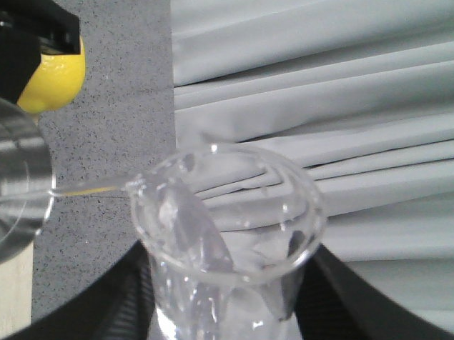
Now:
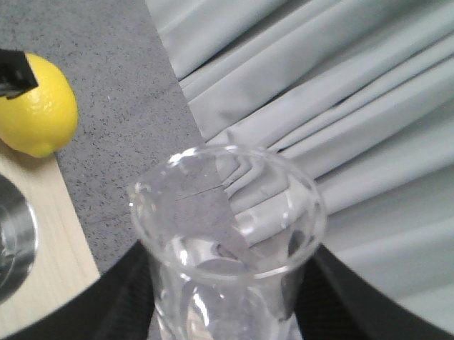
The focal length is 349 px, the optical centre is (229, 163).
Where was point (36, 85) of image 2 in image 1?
[78, 53]
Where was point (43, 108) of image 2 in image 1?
[54, 67]
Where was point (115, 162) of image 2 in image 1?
[89, 141]
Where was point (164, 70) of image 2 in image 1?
[164, 72]
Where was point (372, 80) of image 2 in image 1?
[347, 157]
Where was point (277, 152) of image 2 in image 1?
[242, 188]
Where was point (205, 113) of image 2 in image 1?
[188, 126]
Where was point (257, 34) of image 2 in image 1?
[261, 76]
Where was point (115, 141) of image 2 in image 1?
[97, 121]
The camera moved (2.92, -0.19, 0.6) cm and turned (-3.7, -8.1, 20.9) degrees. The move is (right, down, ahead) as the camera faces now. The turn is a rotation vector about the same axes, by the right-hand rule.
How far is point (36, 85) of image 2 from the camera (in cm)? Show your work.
In image 1: (78, 53)
Lens distortion: small
Without the rotation = (78, 53) rotated by (3.7, 8.1, -20.9) degrees = (99, 86)
Shift in x = 99 - 36 = 63 px
Pixels from centre = 99 - 229 = -130 px
Depth = (focal length * move right - pixels from centre * move ahead) / shift = (349 * 2.92 - (-130) * 0.6) / 63 = (1019.08 - (-78)) / 63 = 1097.08 / 63 = 17.4 cm
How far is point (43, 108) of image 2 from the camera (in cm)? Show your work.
In image 1: (54, 67)
Lens distortion: small
Without the rotation = (54, 67) rotated by (3.7, 8.1, -20.9) degrees = (84, 107)
Shift in x = 84 - 43 = 41 px
Pixels from centre = 84 - 229 = -145 px
Depth = (focal length * move right - pixels from centre * move ahead) / shift = (349 * 2.92 - (-145) * 0.6) / 41 = (1019.08 - (-87)) / 41 = 1106.08 / 41 = 27.0 cm
